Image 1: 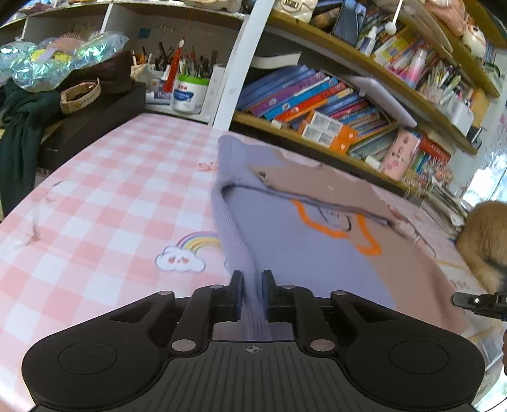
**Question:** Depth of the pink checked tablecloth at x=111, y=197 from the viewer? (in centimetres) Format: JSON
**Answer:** {"value_cm": 22.0}

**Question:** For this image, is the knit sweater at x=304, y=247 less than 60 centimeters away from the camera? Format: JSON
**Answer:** {"value": true}

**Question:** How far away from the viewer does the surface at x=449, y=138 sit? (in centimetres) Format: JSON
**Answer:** {"value_cm": 64.8}

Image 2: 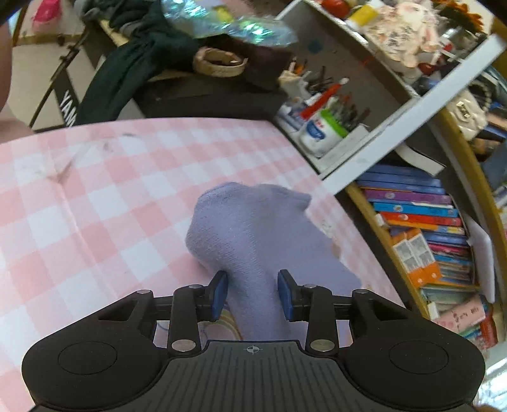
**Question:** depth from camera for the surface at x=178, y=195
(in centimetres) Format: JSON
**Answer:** {"value_cm": 20.4}

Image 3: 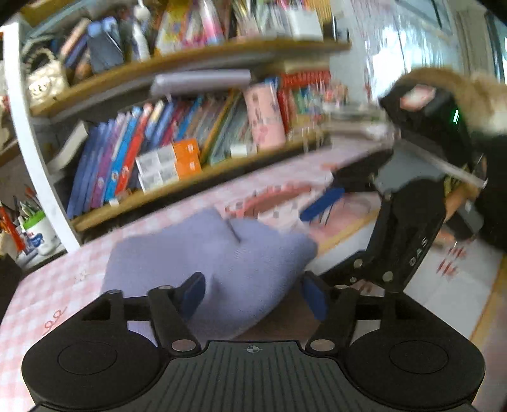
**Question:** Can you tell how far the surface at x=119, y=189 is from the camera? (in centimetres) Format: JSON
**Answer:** {"value_cm": 50.1}

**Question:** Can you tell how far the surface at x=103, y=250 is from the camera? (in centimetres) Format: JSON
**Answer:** {"value_cm": 38.1}

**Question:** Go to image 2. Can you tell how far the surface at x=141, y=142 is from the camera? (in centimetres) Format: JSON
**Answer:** {"value_cm": 20.6}

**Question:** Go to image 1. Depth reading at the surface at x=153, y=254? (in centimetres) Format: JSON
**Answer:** {"value_cm": 18.5}

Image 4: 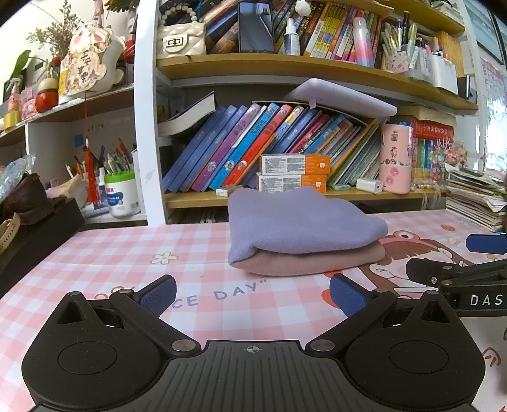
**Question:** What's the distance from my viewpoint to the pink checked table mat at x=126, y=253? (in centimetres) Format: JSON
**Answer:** {"value_cm": 32.9}

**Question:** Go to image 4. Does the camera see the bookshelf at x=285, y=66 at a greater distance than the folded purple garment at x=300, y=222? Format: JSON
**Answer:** {"value": true}

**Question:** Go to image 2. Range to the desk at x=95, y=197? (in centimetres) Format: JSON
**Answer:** {"value_cm": 14.6}

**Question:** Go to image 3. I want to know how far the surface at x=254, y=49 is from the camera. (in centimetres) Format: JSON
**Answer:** {"value_cm": 50.1}

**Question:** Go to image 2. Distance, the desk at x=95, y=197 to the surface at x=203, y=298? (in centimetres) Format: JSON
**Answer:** {"value_cm": 11.9}

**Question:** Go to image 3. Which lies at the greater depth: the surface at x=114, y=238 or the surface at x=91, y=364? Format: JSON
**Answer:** {"value": "surface at x=114, y=238"}

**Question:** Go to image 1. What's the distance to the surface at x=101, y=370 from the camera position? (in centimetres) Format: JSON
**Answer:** {"value_cm": 4.3}

